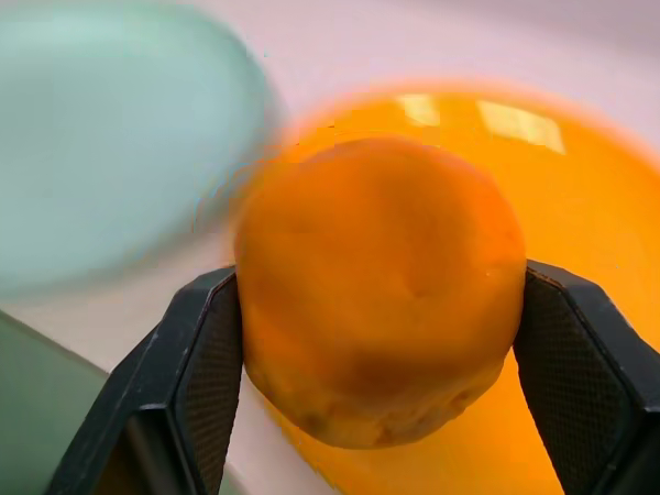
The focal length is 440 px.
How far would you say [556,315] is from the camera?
0.245 feet

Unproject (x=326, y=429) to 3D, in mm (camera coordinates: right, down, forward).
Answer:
(-1, 34, 81)

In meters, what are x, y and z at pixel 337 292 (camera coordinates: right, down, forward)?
(0.001, 0.008, 0.075)

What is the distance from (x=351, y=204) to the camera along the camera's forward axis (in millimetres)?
82

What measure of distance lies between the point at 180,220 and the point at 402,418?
5.53 inches

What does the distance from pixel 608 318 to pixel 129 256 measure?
0.167m

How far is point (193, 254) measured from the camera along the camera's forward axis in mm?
185

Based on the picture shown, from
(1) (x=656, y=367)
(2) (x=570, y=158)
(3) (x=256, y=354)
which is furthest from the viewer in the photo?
(2) (x=570, y=158)

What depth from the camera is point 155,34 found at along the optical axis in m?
0.255

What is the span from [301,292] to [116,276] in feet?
0.406

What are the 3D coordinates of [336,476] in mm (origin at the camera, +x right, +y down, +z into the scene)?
(2, 66, 125)

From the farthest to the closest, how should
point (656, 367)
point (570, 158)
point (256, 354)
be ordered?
point (570, 158) > point (256, 354) > point (656, 367)

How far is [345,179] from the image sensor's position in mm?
85

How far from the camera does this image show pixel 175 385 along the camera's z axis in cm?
6.0

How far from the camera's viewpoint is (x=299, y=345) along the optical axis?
75 mm

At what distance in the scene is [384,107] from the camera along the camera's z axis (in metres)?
0.222

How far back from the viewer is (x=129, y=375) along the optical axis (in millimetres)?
62

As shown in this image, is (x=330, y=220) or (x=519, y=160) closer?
(x=330, y=220)

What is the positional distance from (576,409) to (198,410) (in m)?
0.059

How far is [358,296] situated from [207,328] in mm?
26

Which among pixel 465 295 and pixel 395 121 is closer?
pixel 465 295
